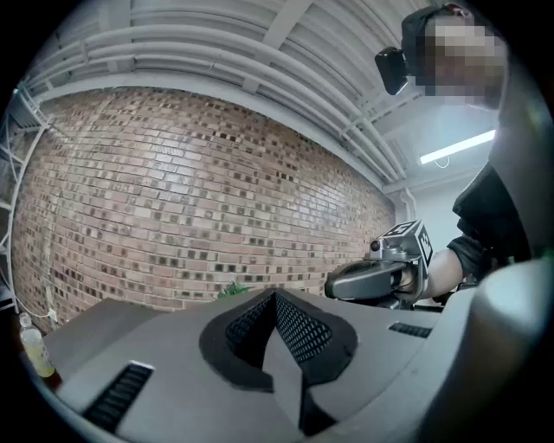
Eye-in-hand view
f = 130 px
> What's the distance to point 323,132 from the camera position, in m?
1.394 meters.
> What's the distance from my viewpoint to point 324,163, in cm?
130.1 centimeters.
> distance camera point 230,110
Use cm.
87.0 centimeters.
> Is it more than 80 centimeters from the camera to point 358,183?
Yes.
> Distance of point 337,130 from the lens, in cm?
120.4 centimeters.
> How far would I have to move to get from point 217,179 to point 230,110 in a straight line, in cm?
67.5 centimeters.
